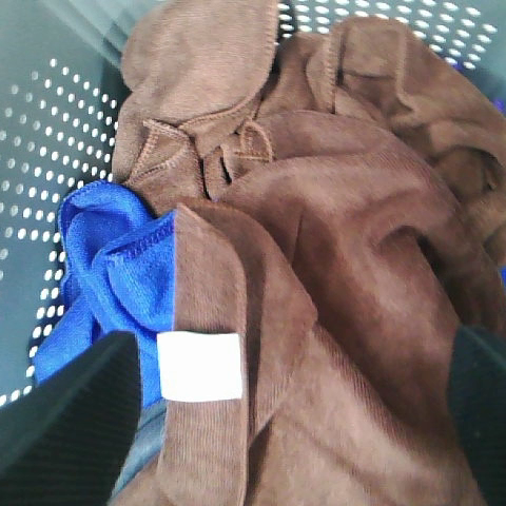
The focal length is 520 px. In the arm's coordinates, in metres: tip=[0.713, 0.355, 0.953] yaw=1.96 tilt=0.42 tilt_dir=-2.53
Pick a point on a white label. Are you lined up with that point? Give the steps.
White label: pixel (200, 364)
Where the gripper would land: (311, 316)
Error right in the image: about -0.043 m
Error up in the image: about -0.018 m
Image right, in the arm's axes = (cos(yaw), sin(yaw)) = (cos(1.96), sin(1.96)) = (-0.379, 0.925)
Image up, in the arm's axes = (-sin(yaw), cos(yaw)) = (-0.925, -0.379)
Move = error right * image right + error up * image up = -0.043 * (-0.379, 0.925) + (-0.018) * (-0.925, -0.379) = (0.033, -0.033) m
New position = tip + move = (0.713, 0.355) + (0.033, -0.033) = (0.746, 0.322) m
Distance to move = sqrt(0.033^2 + (-0.033)^2) = 0.047 m
Lined up (within 0.02 m)? 0.047 >= 0.02, so no
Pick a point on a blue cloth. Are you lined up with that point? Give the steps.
Blue cloth: pixel (118, 279)
Where the gripper would land: (311, 316)
Error right in the image: about -0.093 m
Error up in the image: about 0.012 m
Image right, in the arm's axes = (cos(yaw), sin(yaw)) = (cos(1.96), sin(1.96)) = (-0.379, 0.925)
Image up, in the arm's axes = (-sin(yaw), cos(yaw)) = (-0.925, -0.379)
Move = error right * image right + error up * image up = -0.093 * (-0.379, 0.925) + 0.012 * (-0.925, -0.379) = (0.024, -0.091) m
New position = tip + move = (0.713, 0.355) + (0.024, -0.091) = (0.737, 0.264) m
Distance to move = sqrt(0.024^2 + (-0.091)^2) = 0.094 m
Lined up (within 0.02 m)? 0.094 >= 0.02, so no
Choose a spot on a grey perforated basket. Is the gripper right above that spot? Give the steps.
Grey perforated basket: pixel (40, 89)
Where the gripper would land: (311, 316)
Error right in the image: about -0.127 m
Error up in the image: about 0.101 m
Image right, in the arm's axes = (cos(yaw), sin(yaw)) = (cos(1.96), sin(1.96)) = (-0.379, 0.925)
Image up, in the arm's axes = (-sin(yaw), cos(yaw)) = (-0.925, -0.379)
Move = error right * image right + error up * image up = -0.127 * (-0.379, 0.925) + 0.101 * (-0.925, -0.379) = (-0.045, -0.156) m
New position = tip + move = (0.713, 0.355) + (-0.045, -0.156) = (0.668, 0.199) m
Distance to move = sqrt((-0.045)^2 + (-0.156)^2) = 0.162 m
Lined up (within 0.02 m)? 0.162 >= 0.02, so no
